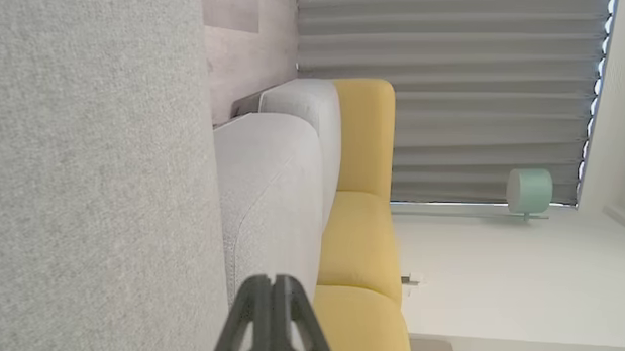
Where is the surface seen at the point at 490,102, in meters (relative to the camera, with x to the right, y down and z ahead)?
(1.223, -0.494, 3.645)

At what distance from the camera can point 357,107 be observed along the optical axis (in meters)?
2.897

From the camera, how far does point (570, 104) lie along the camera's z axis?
360.9 cm

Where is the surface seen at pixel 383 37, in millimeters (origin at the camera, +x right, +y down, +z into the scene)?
(473, -931, 3607)

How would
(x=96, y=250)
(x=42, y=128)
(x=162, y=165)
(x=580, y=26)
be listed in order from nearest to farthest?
(x=42, y=128)
(x=96, y=250)
(x=162, y=165)
(x=580, y=26)

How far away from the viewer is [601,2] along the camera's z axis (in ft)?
11.355

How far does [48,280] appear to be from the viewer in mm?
166

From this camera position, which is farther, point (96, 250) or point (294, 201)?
point (294, 201)

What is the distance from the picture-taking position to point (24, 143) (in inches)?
6.27

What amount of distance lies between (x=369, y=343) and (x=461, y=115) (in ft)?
8.553

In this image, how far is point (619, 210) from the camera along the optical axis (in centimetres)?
353.3

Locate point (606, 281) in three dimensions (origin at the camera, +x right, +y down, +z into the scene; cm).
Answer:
(146.0, 53.3, 250.7)

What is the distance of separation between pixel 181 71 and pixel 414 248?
2752 millimetres

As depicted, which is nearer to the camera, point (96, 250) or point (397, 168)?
point (96, 250)

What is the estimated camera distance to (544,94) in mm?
3611

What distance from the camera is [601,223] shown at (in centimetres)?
341.1

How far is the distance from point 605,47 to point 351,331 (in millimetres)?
3012

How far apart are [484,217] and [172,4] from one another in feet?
11.391

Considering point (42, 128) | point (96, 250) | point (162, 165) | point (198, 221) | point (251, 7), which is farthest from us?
point (251, 7)

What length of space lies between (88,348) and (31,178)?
0.245ft

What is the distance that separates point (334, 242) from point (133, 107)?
190.7 cm

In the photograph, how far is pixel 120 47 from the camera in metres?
0.231

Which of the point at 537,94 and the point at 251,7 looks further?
the point at 537,94
